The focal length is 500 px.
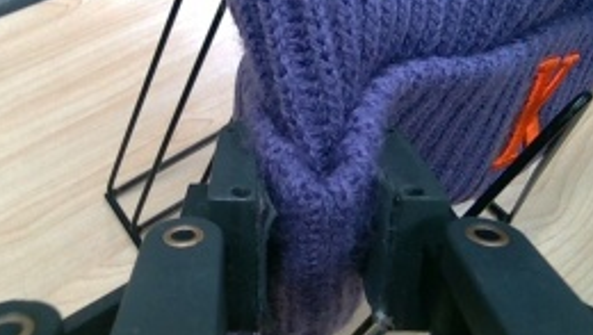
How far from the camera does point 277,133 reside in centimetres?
8.6

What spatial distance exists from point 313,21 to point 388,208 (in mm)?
31

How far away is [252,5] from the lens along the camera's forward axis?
0.242 feet

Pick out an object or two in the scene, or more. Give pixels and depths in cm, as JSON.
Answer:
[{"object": "knit", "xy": [320, 188], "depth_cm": 8.2}]

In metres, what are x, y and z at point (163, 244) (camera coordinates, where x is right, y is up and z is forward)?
(-0.018, -0.011, 0.067)

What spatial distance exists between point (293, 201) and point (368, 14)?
33mm

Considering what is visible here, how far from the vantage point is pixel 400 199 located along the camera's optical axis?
0.250 feet

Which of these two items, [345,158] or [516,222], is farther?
[516,222]

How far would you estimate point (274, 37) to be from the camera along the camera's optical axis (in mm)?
75

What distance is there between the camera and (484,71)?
0.316ft

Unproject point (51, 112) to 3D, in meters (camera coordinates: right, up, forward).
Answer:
(-0.168, 0.037, 0.322)

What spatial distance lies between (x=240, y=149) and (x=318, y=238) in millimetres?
21

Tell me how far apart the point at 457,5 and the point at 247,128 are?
0.044 meters

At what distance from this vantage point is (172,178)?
0.305 metres

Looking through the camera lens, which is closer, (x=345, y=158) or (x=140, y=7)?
(x=345, y=158)

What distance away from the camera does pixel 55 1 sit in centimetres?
38.4

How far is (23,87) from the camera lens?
0.331 metres

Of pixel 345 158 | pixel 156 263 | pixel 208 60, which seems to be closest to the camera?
pixel 156 263
